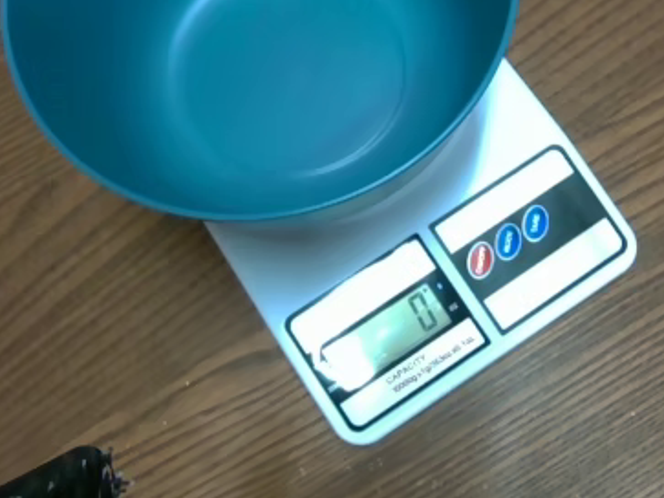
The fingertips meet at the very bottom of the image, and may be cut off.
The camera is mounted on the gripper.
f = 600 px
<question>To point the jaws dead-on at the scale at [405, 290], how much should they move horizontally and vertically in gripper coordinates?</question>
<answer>Shift 0.1 cm to the right and 4.4 cm down.</answer>
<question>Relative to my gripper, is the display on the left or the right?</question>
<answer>Easy: left.</answer>
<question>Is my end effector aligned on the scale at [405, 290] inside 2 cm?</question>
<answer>no</answer>
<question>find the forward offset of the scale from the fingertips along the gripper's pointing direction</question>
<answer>15.0 cm more.</answer>
